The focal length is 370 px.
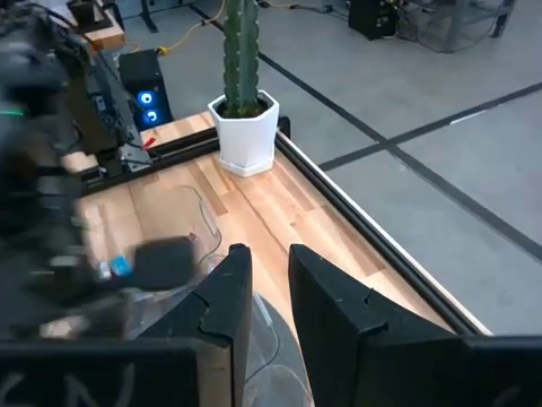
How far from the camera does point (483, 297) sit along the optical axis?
152.0 cm

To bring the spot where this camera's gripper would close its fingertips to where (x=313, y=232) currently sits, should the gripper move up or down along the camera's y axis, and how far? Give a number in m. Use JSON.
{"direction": "down", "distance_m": 0.035}

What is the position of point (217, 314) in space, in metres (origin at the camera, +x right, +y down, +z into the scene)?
(-0.010, 0.020, 0.065)

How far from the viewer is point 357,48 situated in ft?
10.905

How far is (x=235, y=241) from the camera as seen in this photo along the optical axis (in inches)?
26.36

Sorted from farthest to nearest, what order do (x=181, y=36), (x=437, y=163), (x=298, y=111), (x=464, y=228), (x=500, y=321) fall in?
(x=181, y=36)
(x=298, y=111)
(x=437, y=163)
(x=464, y=228)
(x=500, y=321)

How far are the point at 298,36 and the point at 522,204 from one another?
253.0cm

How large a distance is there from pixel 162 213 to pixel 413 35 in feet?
11.056

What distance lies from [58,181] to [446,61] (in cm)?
338.7

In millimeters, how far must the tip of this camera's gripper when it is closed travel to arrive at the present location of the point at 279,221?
592

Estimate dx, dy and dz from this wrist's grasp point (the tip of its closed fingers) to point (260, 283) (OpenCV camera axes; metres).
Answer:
(-0.020, 0.112, 0.494)

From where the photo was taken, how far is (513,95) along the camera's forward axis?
261.2 centimetres

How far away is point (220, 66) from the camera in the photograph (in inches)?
124.38

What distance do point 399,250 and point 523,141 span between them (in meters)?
2.085

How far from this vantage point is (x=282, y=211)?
71.8cm

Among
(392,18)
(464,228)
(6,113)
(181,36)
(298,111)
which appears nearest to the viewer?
(6,113)

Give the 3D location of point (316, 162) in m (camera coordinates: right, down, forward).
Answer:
(0.261, -0.241, 2.174)

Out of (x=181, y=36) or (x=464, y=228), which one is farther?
(x=181, y=36)

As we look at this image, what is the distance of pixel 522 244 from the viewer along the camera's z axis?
67.27 inches

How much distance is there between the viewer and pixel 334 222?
0.695 metres

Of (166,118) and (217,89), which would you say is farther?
(217,89)

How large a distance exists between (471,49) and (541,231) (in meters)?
2.023

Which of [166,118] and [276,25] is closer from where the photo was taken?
[166,118]

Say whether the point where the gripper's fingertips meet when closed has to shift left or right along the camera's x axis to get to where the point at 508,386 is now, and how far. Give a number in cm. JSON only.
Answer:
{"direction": "right", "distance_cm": 2.1}

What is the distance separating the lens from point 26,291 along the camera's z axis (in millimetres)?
172

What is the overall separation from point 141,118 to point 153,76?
0.258 metres

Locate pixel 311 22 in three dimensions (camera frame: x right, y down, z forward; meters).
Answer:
(0.410, -1.881, 3.831)
